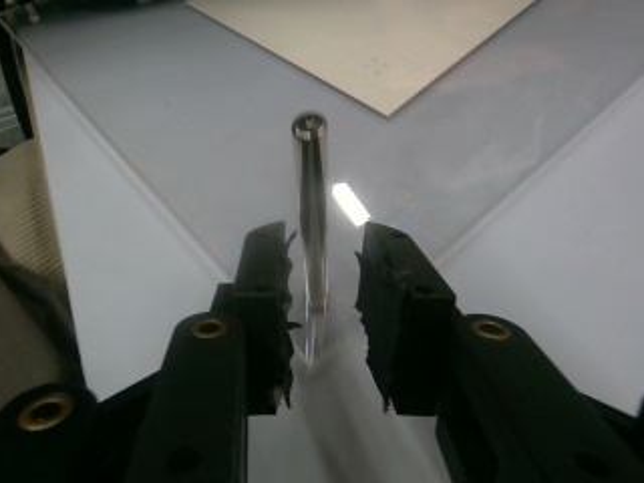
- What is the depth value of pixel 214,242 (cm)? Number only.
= 14.6
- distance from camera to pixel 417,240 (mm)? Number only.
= 147
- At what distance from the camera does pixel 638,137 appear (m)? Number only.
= 0.173
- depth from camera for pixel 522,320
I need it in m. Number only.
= 0.132
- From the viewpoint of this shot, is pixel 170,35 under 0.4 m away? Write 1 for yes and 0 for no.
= 1
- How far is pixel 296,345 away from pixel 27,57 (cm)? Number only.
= 20.2
